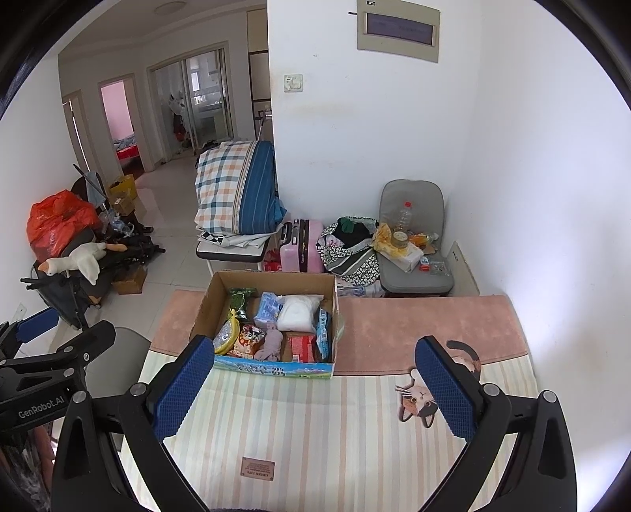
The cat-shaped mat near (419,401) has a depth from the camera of 0.48 metres.
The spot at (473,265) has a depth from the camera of 0.97 metres.
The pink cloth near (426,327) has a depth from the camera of 0.63 metres.
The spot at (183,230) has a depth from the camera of 2.19 metres.
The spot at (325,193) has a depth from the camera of 1.29 metres.
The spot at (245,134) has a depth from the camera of 3.41 metres.
